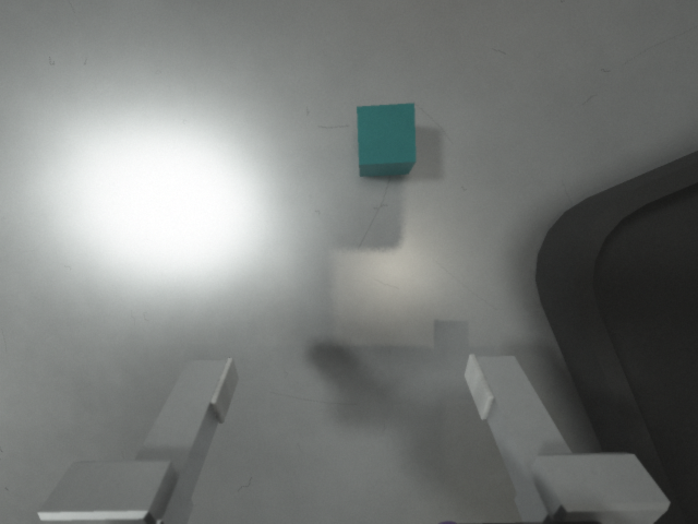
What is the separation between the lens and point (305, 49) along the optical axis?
0.153 m

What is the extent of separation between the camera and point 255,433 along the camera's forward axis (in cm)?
16.4

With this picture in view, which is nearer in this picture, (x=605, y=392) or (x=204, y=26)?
(x=605, y=392)

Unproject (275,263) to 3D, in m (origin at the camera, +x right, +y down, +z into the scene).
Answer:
(-0.036, 0.001, 0.159)

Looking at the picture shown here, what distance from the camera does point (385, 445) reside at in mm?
161

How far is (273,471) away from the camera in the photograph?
0.542 ft

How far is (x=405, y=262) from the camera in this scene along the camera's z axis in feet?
0.512

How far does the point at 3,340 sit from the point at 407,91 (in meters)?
0.242

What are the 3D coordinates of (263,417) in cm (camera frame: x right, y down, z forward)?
(-4.4, 7.9, 16.4)

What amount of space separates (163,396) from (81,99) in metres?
0.154

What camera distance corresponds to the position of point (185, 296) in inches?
6.39

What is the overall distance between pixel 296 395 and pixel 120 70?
183 millimetres

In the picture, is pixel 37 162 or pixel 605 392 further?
pixel 37 162

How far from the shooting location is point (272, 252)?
15.9cm

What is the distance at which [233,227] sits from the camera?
15.9 cm

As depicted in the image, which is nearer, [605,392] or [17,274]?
[605,392]

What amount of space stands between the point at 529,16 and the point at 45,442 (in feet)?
1.054
